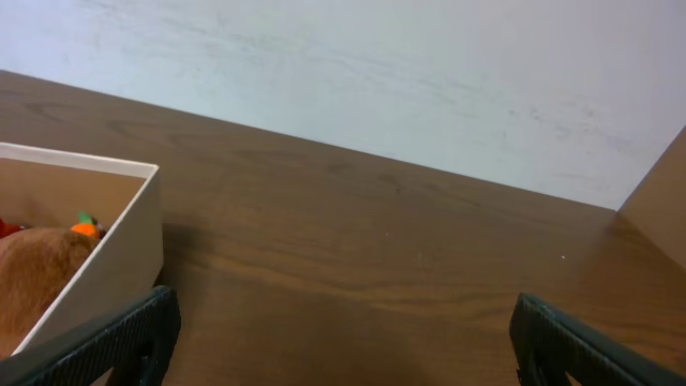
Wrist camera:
Which is farther out, the spot at (20, 177) or the spot at (617, 88)?
the spot at (617, 88)
So how far is the spot at (617, 88) from the spot at (253, 350)? Use centimeters.
64.8 cm
How far apart, point to point, are the spot at (98, 302) and the spot at (490, 137)? Use centimeters.
58.6 cm
How far is the spot at (432, 222) to the spot at (20, 177)? Use centimeters.
42.6 cm
Distance of the spot at (432, 222) from the lens? Use centimeters.
47.7 cm
Distance of the spot at (490, 137) from the lens? Use centimeters.
59.7 cm
